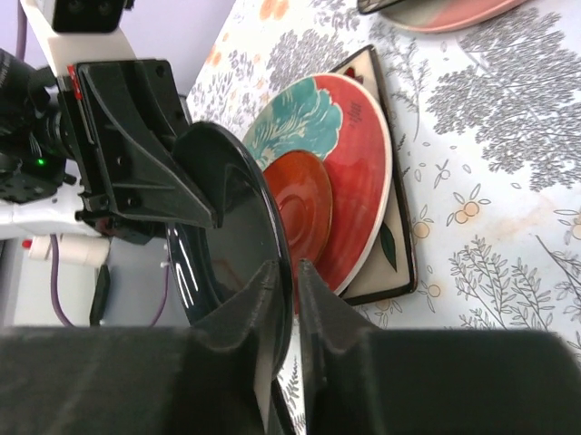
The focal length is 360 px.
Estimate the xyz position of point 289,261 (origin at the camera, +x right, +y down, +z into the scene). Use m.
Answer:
(-0.001, 0.016, 0.146)

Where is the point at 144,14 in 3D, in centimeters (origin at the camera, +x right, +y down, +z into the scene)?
(-23.7, -33.7, 57.3)

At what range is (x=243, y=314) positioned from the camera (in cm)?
8.7

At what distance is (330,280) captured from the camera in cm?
26.3

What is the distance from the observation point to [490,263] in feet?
0.698

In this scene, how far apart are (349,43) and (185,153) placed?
0.722ft

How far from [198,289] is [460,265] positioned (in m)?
0.171

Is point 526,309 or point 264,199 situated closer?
point 264,199

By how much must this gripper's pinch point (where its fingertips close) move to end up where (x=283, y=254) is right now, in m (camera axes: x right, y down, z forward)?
(-0.002, -0.006, -0.004)

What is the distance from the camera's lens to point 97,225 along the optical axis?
0.421 m

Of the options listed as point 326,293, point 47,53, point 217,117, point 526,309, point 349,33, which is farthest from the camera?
point 217,117

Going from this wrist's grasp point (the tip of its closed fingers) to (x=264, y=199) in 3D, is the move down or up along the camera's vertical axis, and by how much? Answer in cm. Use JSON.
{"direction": "up", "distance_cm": 2.8}

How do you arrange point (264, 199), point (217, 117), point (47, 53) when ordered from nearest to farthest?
point (264, 199), point (47, 53), point (217, 117)

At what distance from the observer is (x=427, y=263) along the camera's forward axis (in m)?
0.244

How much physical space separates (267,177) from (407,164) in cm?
13.3

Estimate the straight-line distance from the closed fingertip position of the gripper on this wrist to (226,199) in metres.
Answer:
0.082

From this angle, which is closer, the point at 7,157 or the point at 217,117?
the point at 7,157

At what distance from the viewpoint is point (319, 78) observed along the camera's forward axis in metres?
0.311

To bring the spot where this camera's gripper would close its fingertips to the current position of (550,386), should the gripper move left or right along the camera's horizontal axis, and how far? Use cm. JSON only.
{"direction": "right", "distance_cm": 2.4}

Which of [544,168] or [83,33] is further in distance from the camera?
[83,33]

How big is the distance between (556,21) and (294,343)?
302mm

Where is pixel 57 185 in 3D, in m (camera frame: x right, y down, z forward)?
(-0.212, -0.033, 0.321)

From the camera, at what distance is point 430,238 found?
245 mm

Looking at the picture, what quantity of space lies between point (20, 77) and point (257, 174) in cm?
21.6

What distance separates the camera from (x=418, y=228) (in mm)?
254

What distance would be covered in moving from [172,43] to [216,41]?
0.266ft

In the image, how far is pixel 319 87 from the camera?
314 mm
